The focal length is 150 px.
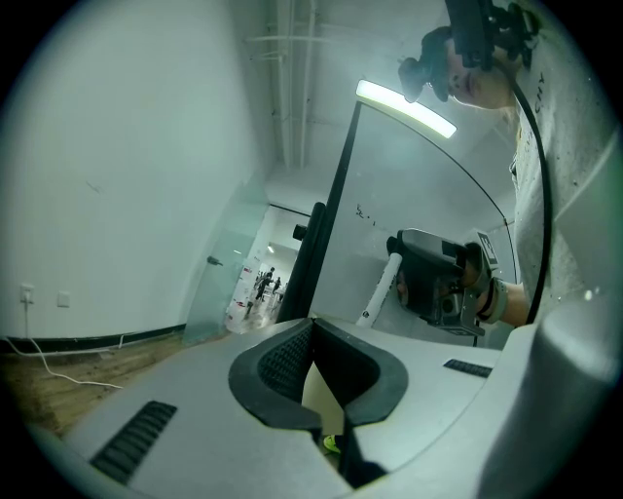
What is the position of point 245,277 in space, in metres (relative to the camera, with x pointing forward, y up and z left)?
(2.513, -0.522, 1.186)

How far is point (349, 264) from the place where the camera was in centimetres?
24.4

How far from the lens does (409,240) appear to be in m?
0.16

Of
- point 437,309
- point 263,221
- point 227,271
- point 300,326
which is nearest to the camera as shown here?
point 300,326

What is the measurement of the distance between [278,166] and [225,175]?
1589 mm

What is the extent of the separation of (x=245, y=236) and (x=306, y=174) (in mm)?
1767

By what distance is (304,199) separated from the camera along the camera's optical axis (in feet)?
9.19

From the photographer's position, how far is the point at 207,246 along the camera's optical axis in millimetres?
1609

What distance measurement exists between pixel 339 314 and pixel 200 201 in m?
1.80

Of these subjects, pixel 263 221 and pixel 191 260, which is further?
pixel 263 221

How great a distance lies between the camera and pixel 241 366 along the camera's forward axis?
0.159 feet

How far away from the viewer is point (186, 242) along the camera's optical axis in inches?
50.73

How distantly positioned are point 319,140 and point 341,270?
2.96 metres

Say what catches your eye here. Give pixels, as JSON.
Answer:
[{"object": "marker", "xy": [379, 288]}]

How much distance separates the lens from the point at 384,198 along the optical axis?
29.9cm

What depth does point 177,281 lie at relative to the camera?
124.3cm

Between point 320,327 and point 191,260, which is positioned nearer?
point 320,327

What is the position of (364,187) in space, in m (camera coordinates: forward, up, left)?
(0.295, 0.132, -0.116)
